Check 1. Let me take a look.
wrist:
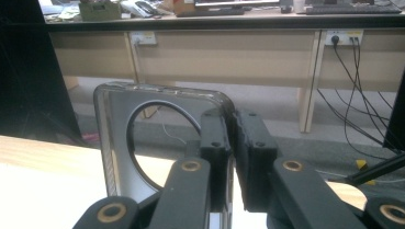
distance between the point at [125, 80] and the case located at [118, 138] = 174.4 centimetres.
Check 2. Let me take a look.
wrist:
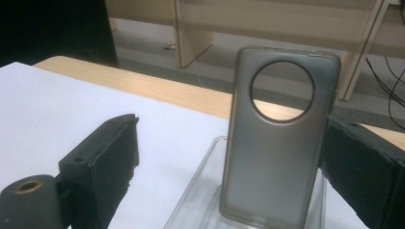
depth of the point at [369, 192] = 7.2 centimetres.
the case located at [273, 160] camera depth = 21.0 centimetres.
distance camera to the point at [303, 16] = 136.9 centimetres.
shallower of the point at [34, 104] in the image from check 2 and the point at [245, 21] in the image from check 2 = The point at [34, 104] in the image from check 2.
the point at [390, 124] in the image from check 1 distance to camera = 113.3 centimetres.
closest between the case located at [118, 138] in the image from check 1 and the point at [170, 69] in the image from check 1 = The case located at [118, 138] in the image from check 1.
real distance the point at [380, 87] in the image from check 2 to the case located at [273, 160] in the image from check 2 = 186.3 centimetres.
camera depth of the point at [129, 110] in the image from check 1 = 15.6 centimetres.
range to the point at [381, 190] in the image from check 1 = 110.9 centimetres.
